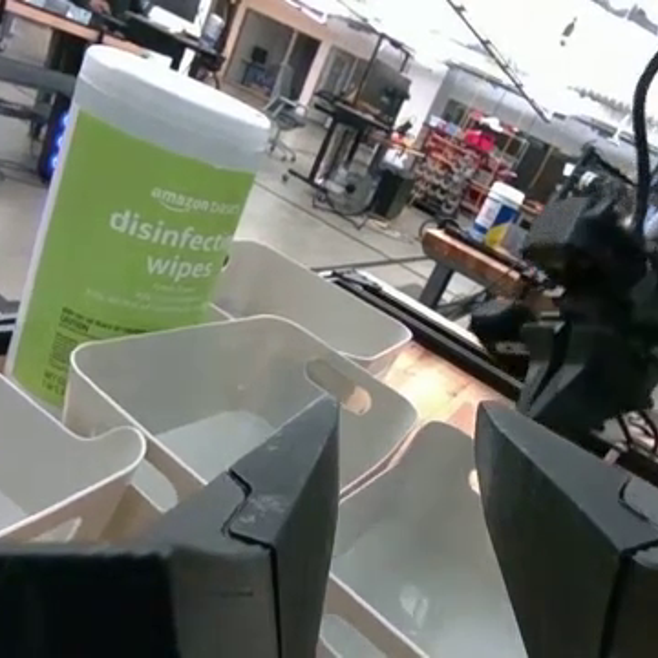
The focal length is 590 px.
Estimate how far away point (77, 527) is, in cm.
22.5
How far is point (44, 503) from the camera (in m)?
0.28
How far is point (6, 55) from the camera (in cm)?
310.8
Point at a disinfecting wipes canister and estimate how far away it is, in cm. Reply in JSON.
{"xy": [161, 156], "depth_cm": 29.8}
